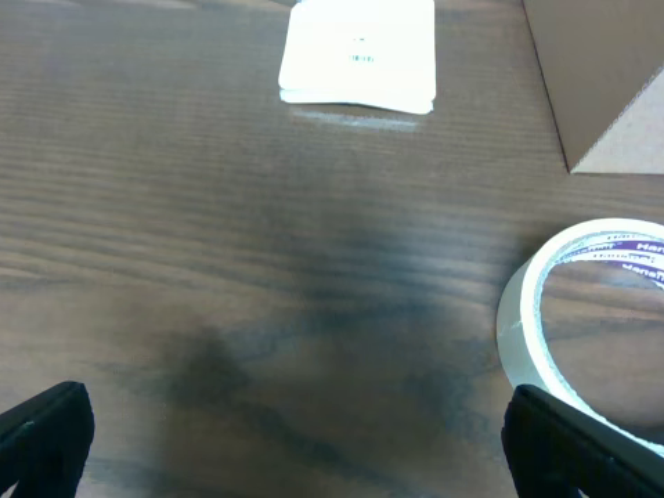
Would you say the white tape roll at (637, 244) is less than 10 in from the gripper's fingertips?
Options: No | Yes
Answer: Yes
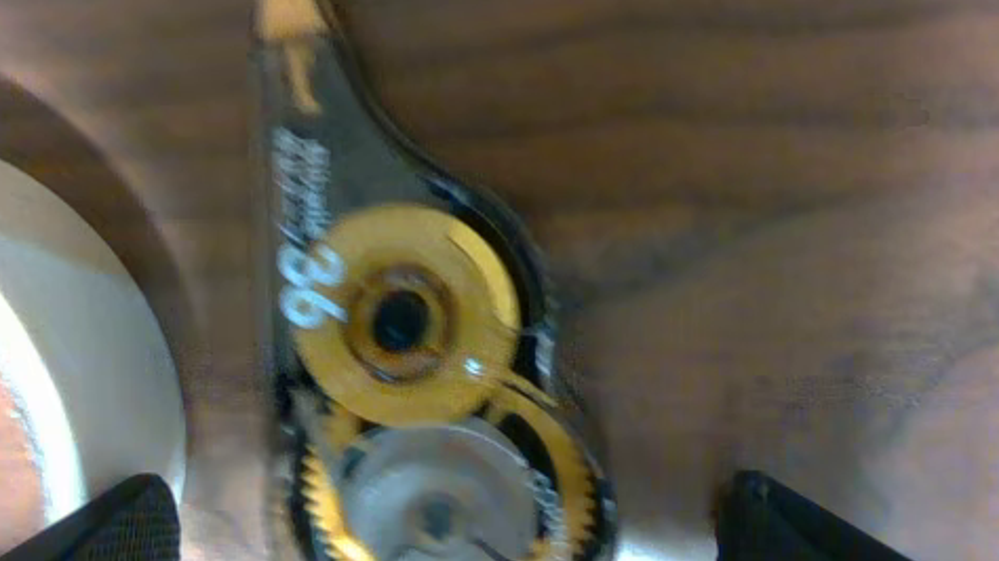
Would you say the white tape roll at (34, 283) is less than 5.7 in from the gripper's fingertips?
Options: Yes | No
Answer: Yes
